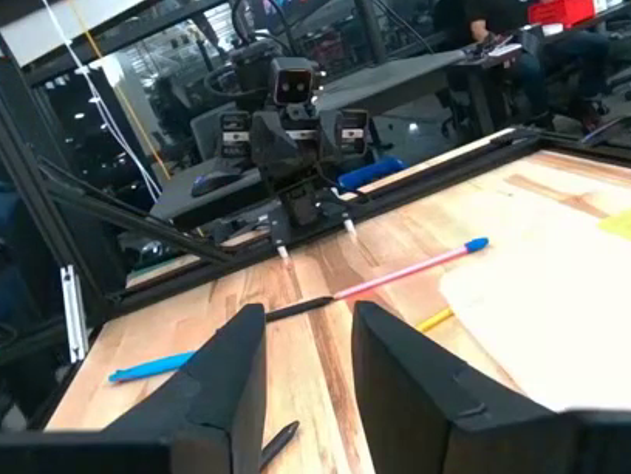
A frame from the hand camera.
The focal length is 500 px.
The distance from the camera to point (574, 302) is 42.0 centimeters.
A straight line from point (81, 290) to point (177, 278) would be 15.2 centimeters long.
The distance from the camera to point (81, 290) is 74.7 centimeters.
Point (189, 346) has a depth from the camera of 58.6 centimeters.
Looking through the camera, point (36, 30) is about 337.1 centimeters away.
In this photo, of point (177, 278) and point (6, 78), the one closer to the camera is point (177, 278).
The straight-line distance between point (189, 346) and point (548, 17) is 255.9 centimeters.
